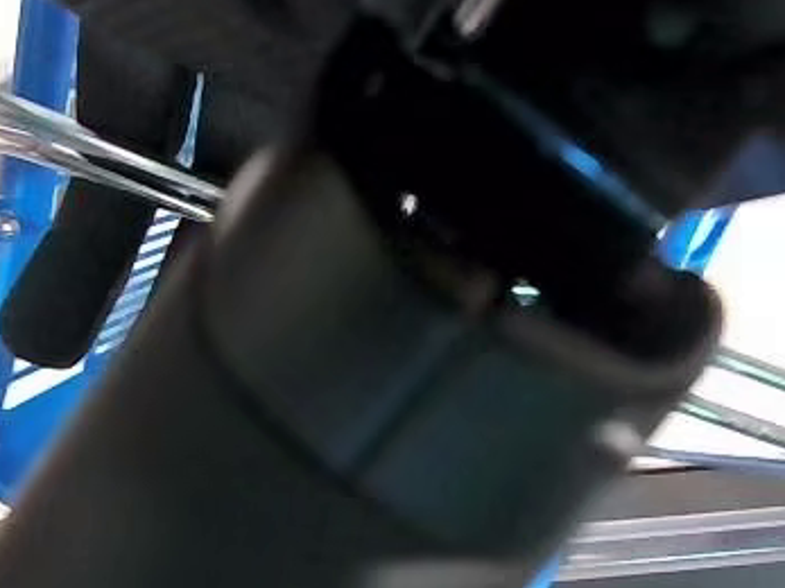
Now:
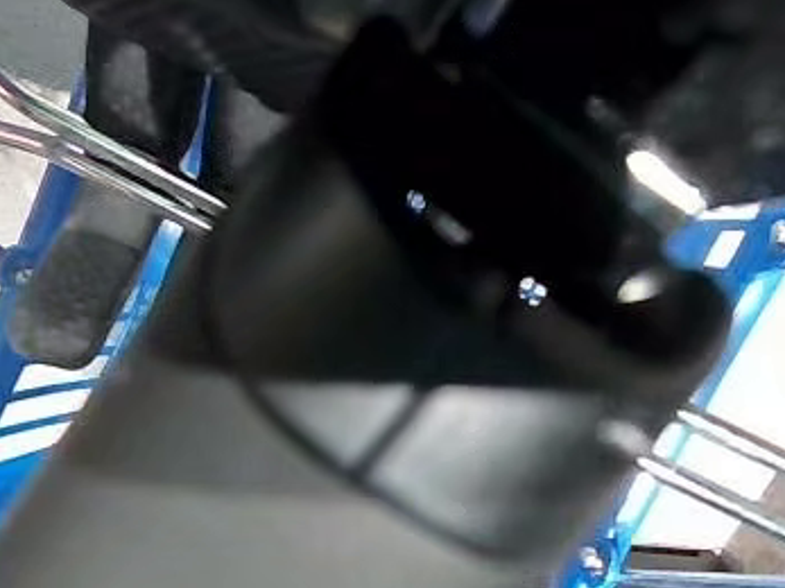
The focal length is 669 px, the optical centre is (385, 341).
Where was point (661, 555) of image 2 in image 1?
out of view
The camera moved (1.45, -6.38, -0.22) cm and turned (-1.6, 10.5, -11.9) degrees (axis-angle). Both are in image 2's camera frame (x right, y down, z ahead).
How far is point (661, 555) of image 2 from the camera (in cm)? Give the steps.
Same point in image 1: out of view, so can't triangulate
Estimated depth ≈ 79.7 cm
